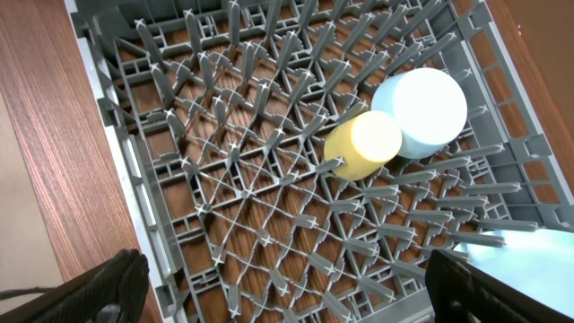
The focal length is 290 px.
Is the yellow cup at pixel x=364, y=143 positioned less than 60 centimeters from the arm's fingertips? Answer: yep
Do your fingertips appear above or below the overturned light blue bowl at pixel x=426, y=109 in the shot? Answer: below
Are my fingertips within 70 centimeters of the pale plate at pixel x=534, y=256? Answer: yep
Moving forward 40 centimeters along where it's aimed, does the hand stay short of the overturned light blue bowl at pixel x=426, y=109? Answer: nope
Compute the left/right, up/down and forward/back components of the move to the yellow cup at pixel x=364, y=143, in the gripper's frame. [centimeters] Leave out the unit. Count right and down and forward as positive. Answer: [+8.0, +4.5, +21.5]
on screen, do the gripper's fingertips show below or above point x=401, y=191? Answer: below
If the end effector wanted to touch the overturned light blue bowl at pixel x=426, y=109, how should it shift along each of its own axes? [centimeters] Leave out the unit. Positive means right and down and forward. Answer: [+16.5, +2.4, +26.9]
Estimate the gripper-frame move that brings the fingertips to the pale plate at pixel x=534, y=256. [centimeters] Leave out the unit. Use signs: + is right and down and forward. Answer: [+30.5, +19.0, +20.1]
